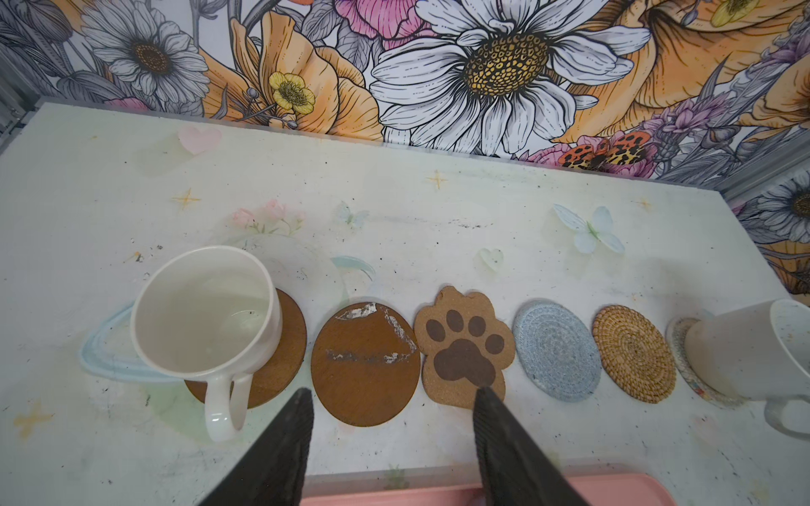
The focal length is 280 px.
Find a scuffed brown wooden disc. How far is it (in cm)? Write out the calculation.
Location: (365, 364)
Edges: (311, 366), (420, 362)
Apparent size = √((420 - 311)² + (366 - 362)²) = 109 px
Real size ≈ 10.7 cm
Depth = focal length × real size / apparent size = 280 × 10.7 / 109 = 27.5 cm
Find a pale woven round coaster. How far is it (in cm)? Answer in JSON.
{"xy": [684, 372], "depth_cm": 35.2}
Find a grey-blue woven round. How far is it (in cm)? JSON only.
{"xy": [557, 350], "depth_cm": 32.9}
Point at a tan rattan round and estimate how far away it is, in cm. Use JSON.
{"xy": [633, 352], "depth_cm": 35.0}
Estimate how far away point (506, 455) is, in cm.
7.1
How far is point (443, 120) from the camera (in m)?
0.435
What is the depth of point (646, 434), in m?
0.310
